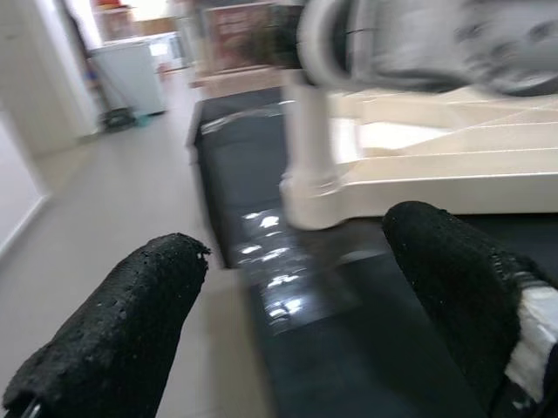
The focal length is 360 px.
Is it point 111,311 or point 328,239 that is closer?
point 111,311

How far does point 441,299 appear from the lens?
3.05 inches

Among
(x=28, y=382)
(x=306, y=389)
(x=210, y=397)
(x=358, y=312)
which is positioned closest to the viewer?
(x=28, y=382)

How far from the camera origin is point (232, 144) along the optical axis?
0.537 meters

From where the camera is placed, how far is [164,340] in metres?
0.075

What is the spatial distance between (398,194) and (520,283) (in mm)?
247

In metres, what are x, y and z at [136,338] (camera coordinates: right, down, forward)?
(-0.026, 0.024, 0.065)

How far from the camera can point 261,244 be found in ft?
1.016

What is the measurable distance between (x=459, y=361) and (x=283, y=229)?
251 millimetres

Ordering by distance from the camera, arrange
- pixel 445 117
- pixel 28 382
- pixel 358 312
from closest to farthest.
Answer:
1. pixel 28 382
2. pixel 358 312
3. pixel 445 117

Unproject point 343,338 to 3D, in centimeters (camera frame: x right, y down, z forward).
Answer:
(3.8, 7.8, 21.2)

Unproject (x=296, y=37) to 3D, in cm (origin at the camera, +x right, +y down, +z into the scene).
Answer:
(1.0, -10.0, 21.1)

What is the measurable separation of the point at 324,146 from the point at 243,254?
110mm

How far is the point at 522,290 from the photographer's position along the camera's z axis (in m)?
0.059

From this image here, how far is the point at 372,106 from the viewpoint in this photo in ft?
1.605

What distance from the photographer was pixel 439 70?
0.177 m

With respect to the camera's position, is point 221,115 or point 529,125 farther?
point 221,115

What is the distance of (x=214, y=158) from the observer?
0.500 m

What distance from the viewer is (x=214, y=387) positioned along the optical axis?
899mm

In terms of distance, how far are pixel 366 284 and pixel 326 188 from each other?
0.275ft

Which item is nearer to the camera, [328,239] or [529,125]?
[328,239]

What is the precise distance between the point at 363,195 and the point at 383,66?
13.2 centimetres

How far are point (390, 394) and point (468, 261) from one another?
0.138 meters
